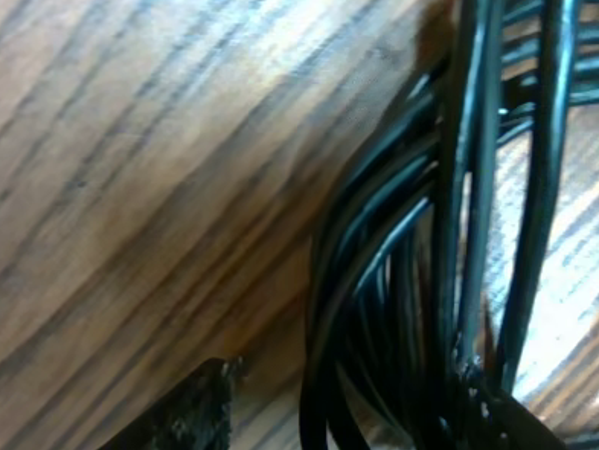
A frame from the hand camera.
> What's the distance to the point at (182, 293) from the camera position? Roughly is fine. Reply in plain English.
It's 10 cm away.
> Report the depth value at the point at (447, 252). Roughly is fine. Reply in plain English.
Roughly 9 cm.
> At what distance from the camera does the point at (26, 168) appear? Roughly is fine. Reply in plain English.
Depth: 9 cm.
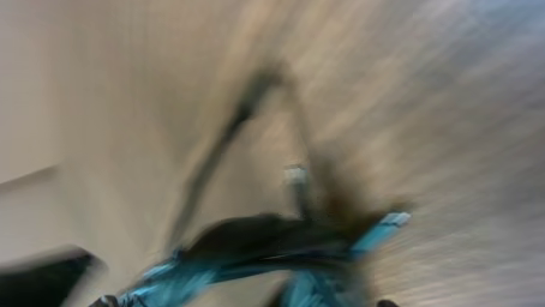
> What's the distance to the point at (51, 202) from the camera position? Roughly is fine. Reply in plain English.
It's 91 cm away.
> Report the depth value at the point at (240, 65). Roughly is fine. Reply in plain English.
Roughly 20 cm.
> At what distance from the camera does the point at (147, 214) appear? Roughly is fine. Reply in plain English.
Depth: 43 cm.
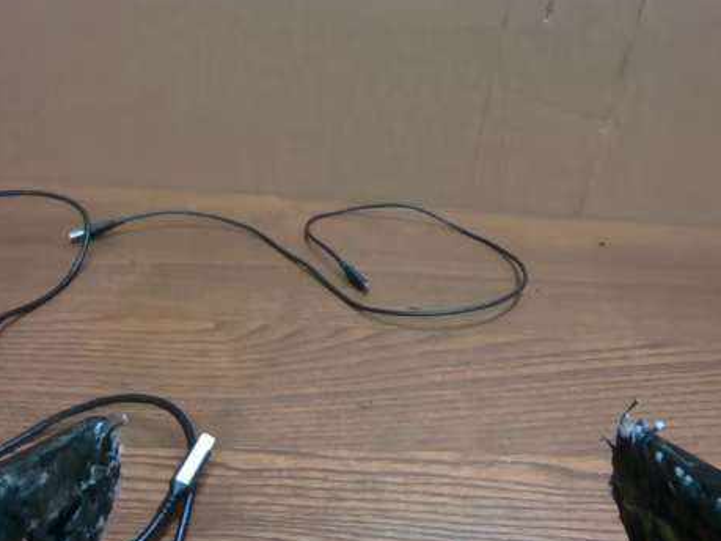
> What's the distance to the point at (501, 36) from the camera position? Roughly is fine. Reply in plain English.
It's 54 cm away.
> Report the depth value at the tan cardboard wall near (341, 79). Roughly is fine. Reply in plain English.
Roughly 56 cm.
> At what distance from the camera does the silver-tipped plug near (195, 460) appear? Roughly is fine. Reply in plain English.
Depth: 27 cm.
